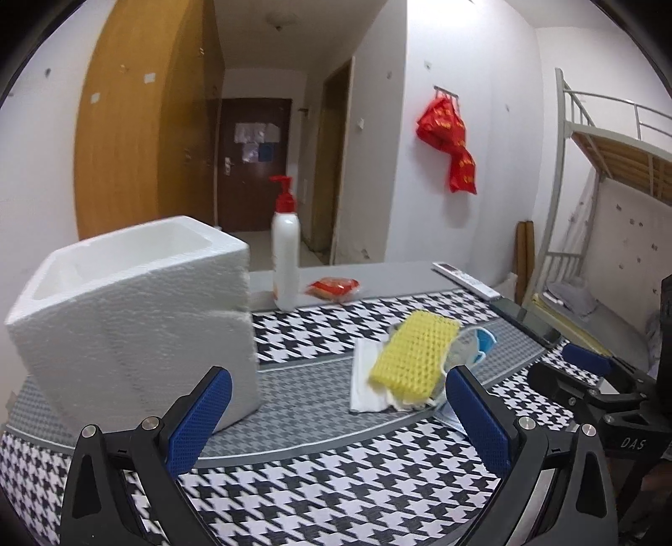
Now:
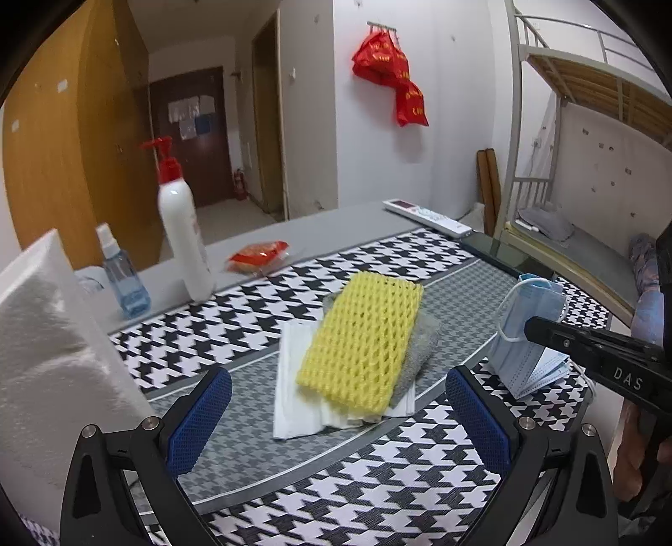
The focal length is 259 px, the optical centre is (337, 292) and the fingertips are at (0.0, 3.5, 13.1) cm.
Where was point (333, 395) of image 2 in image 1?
[395, 384]
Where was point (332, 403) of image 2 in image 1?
[393, 392]
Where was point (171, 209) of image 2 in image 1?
[287, 234]
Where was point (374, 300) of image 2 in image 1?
[426, 329]
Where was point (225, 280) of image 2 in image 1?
[305, 300]
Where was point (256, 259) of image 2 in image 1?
[335, 289]
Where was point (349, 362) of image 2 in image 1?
[408, 365]
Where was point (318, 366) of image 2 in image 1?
[387, 366]
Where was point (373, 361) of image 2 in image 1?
[423, 365]
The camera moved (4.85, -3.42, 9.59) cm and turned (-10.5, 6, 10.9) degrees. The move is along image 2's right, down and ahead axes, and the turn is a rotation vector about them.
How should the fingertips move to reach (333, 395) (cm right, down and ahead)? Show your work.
In image 1: (395, 384)
Lens distortion: small
Corrected for the turn = (395, 384) rotated by (10.5, -6, -10.9) degrees = (376, 323)
Shift in y = 323 - 395 = -72 px
Pixels from centre = 323 - 292 = 31 px
Depth = (focal length * move down - pixels from centre * move ahead) / shift = (259 * (-3.42) - 31 * 9.59) / (-72) = (-885.78 - 297.29) / (-72) = -1183.07 / (-72) = 16.4 cm
Right of the camera ≈ -0.3 cm
Down from the camera ≈ 6.9 cm
From the fingertips = (right, down, depth) - fingertips = (-0.3, 6.9, 16.4) - (0.0, 3.5, 13.1) = (-0.3, 3.4, 3.3) cm
Between the fingers? no
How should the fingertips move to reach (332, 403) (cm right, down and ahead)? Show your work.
In image 1: (393, 392)
Lens distortion: small
Corrected for the turn = (393, 392) rotated by (10.5, -6, -10.9) degrees = (376, 331)
Shift in y = 331 - 403 = -72 px
Pixels from centre = 331 - 292 = 39 px
Depth = (focal length * move down - pixels from centre * move ahead) / shift = (259 * (-3.42) - 39 * 9.59) / (-72) = (-885.78 - 374.01) / (-72) = -1259.79 / (-72) = 17.5 cm
Right of the camera ≈ -0.4 cm
Down from the camera ≈ 8.0 cm
From the fingertips = (right, down, depth) - fingertips = (-0.4, 8.0, 17.5) - (0.0, 3.5, 13.1) = (-0.4, 4.5, 4.4) cm
Between the fingers? no
